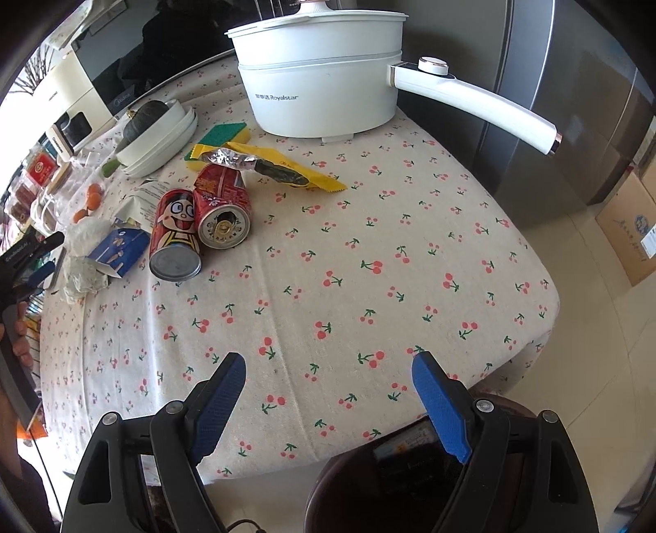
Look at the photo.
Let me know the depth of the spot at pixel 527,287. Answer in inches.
~7.0 in
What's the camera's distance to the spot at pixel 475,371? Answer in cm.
~15.5 cm
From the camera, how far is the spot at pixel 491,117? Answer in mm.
~182 mm
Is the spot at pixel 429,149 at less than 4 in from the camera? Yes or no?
no
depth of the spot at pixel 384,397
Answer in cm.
~15.7 cm
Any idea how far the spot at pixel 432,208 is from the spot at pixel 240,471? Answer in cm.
~28.3 cm
